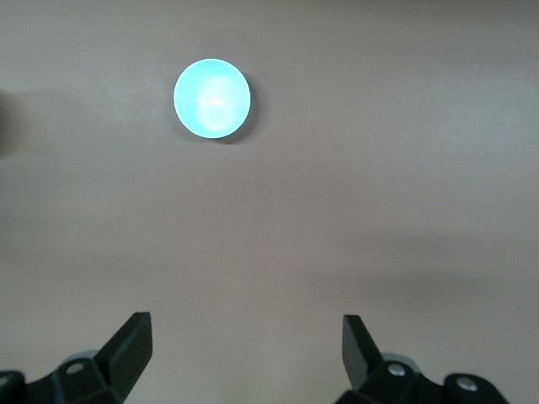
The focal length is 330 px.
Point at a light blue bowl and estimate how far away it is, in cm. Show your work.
Pixel: (212, 94)
Opposite edges: (184, 70), (239, 126)
Size in the image = √((239 − 184)² + (126 − 70)²) = 78 px
Actual size ≈ 12.0 cm
Depth = focal length × actual size ÷ size in the image = 330 × 12.0 ÷ 78 = 50.8 cm
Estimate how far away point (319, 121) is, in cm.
54.7
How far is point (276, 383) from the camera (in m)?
0.621
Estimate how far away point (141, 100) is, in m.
0.549
